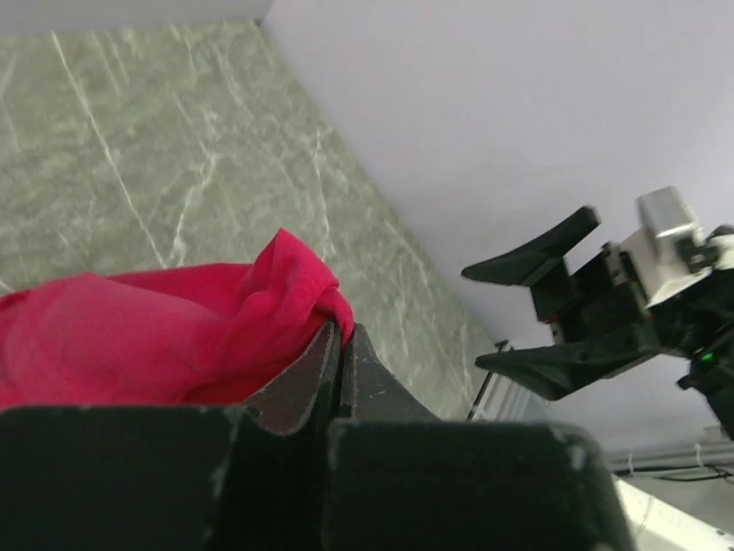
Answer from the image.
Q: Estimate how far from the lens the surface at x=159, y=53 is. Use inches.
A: Depth: 22.6 in.
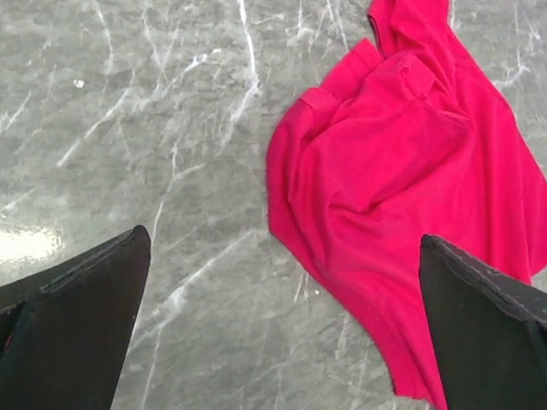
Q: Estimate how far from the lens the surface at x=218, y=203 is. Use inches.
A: Depth: 15.4 in.
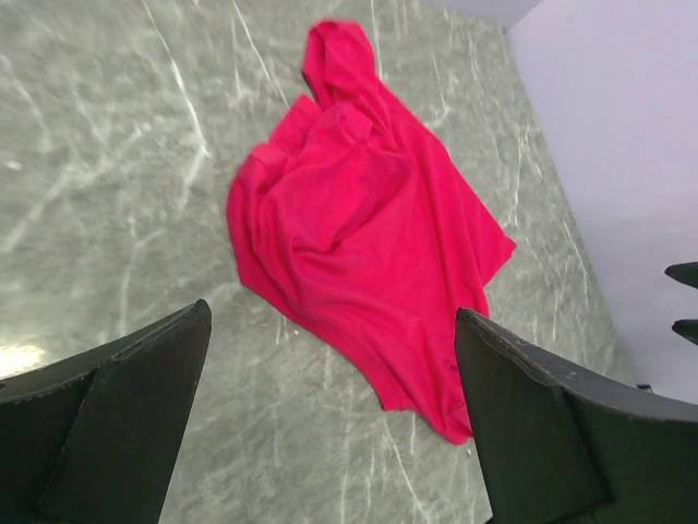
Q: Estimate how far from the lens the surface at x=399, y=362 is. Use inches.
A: Depth: 16.4 in.
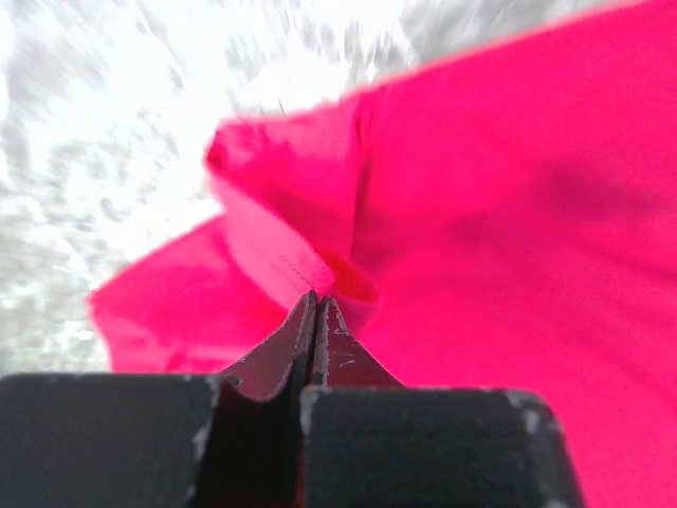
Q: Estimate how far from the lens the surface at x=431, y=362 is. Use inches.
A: Depth: 8.5 in.
